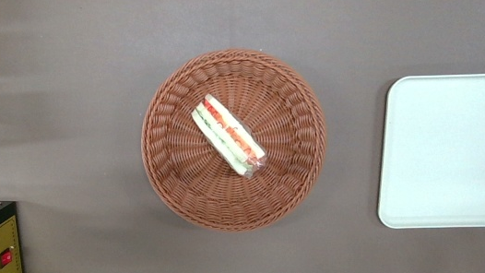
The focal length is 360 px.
Q1. Is it a mistake to try to cover the sandwich with a cloth cut exactly to the outline of the basket near [174, 152]?
A1. No.

Q2. If you need the shorter item, which of the sandwich or the basket near [174, 152] should you not choose?
A2. The basket.

